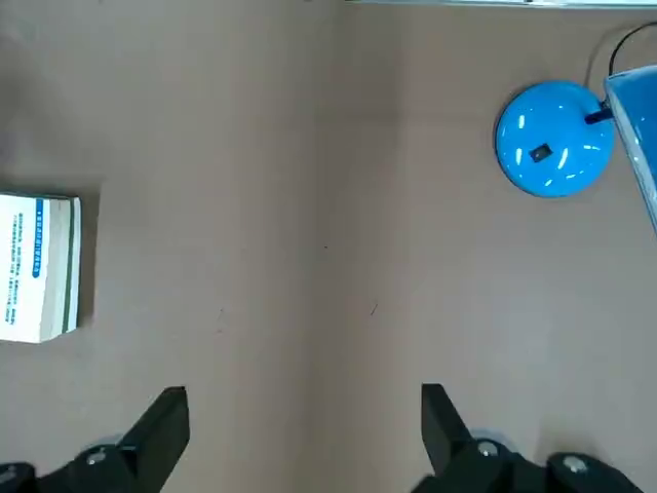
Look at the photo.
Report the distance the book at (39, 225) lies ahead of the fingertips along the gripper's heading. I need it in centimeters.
30.2 centimeters
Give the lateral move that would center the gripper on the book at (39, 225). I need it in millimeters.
326 millimeters left
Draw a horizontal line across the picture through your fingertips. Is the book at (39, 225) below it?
no
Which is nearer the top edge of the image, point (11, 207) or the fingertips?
point (11, 207)
